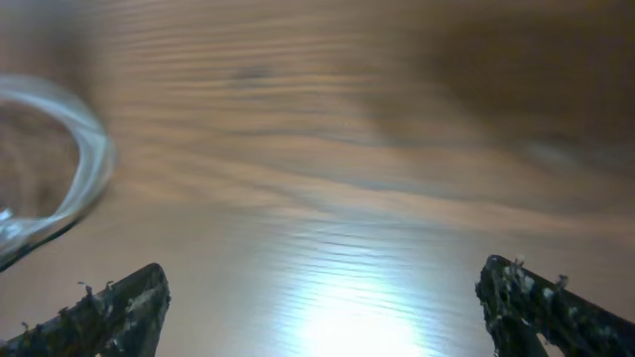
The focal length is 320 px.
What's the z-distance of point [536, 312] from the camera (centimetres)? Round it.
7
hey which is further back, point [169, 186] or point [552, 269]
point [169, 186]
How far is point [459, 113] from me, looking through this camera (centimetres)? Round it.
17
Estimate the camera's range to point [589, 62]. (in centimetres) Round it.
15
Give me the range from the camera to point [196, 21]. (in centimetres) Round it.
23
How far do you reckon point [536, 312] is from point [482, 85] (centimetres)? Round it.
13
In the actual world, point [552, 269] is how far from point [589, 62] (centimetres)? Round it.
10
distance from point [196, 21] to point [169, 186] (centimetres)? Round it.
12
